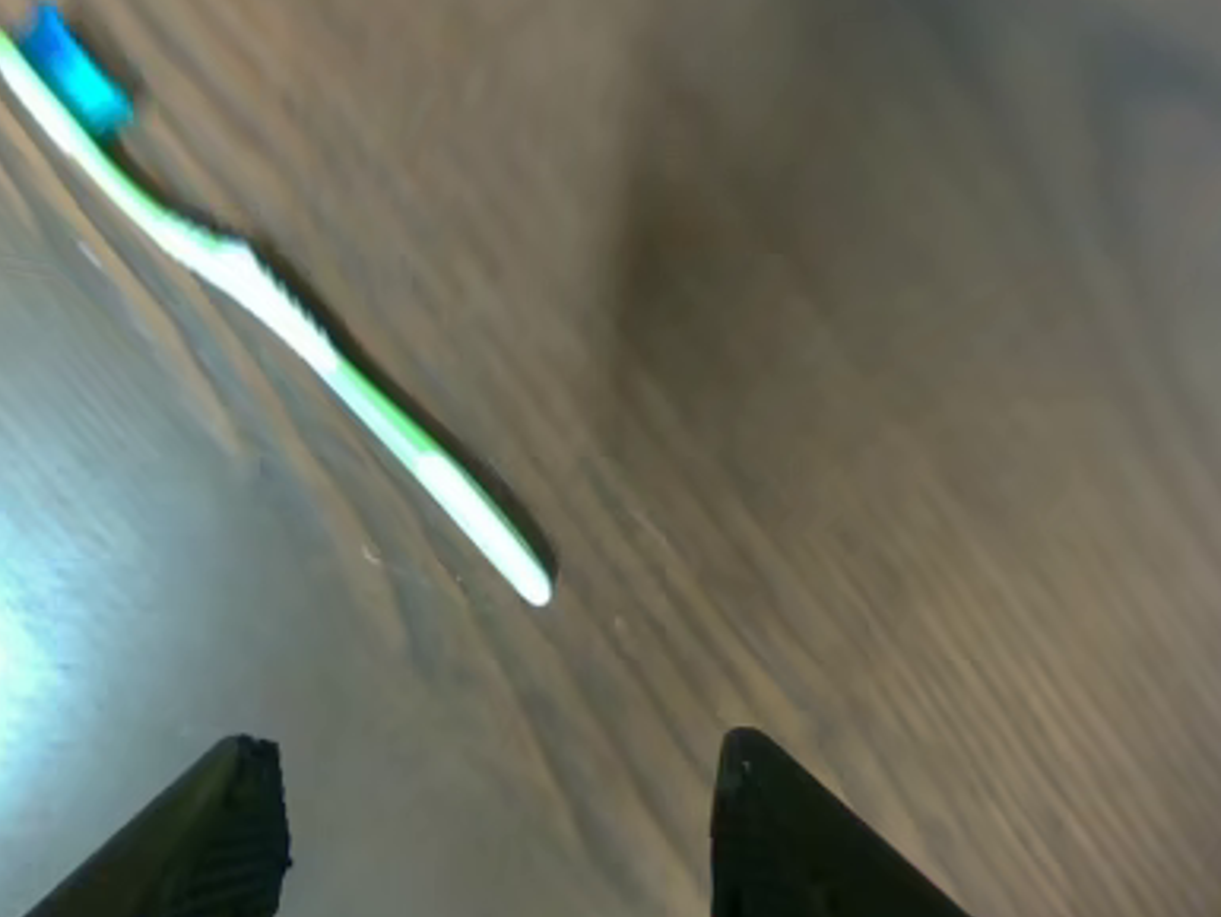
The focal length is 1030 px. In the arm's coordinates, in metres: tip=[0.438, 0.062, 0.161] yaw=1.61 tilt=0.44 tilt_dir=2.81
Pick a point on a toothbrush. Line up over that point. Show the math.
Toothbrush: at (293, 325)
Where the gripper would land: (356, 522)
Error right in the image ≈ -0.016 m
Error up in the image ≈ 0.050 m
Image right, in the arm's axes = (cos(yaw), sin(yaw)) = (cos(1.61), sin(1.61)) = (-0.039, 0.999)
Image up, in the arm's axes = (-sin(yaw), cos(yaw)) = (-0.999, -0.039)
Move = error right × image right + error up × image up = -0.016 × (-0.039, 0.999) + 0.050 × (-0.999, -0.039) = (-0.049, -0.018) m
Target = tip + move = (0.438, 0.062) + (-0.049, -0.018) = (0.389, 0.044) m
Length of the move = √((-0.049)² + (-0.018)²) = 0.052 m
Lined up already (within 0.02 m)? 0.052 ≥ 0.02, so no
